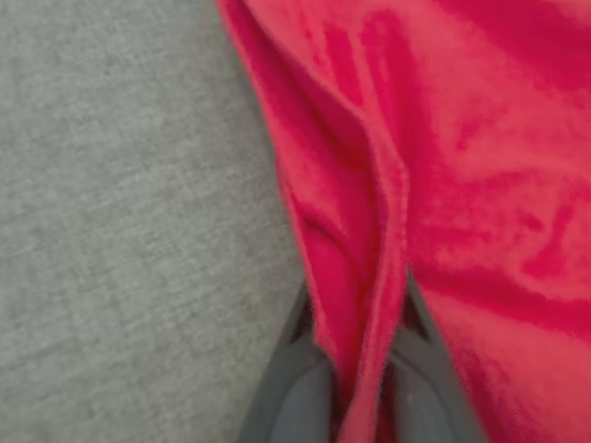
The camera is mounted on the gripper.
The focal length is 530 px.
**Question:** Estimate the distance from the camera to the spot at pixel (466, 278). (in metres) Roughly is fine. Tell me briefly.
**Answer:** 0.10 metres from the camera.

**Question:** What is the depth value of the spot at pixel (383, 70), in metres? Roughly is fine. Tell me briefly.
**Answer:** The camera is 0.12 metres from the spot at pixel (383, 70).

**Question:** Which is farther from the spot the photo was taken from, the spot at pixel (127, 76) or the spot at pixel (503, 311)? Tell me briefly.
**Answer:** The spot at pixel (127, 76) is deeper.

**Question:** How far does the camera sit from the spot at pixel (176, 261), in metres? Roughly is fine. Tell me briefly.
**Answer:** Somewhere near 0.11 metres.

